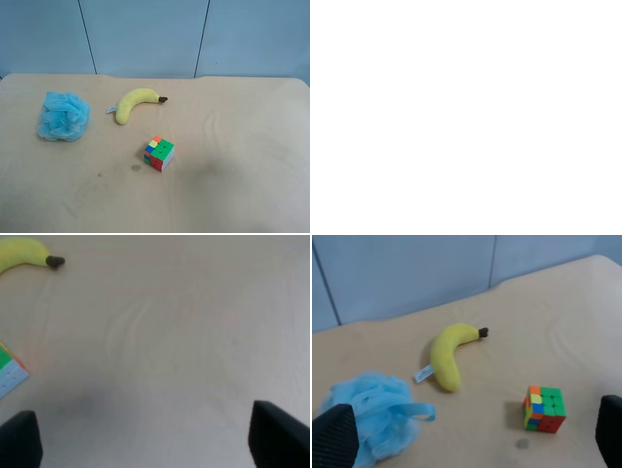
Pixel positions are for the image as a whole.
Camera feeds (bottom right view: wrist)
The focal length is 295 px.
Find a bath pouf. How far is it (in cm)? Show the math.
Position in the image: (375, 417)
Opposite edges: (354, 378), (402, 450)
Apparent size = sqrt((402 - 354)^2 + (450 - 378)^2) = 87 px
Physical size: about 12.5 cm
Depth = focal length * physical size / apparent size = 295 * 12.5 / 87 = 42.4 cm
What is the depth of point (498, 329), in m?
0.681
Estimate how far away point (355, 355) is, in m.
0.593
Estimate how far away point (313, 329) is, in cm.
62.4
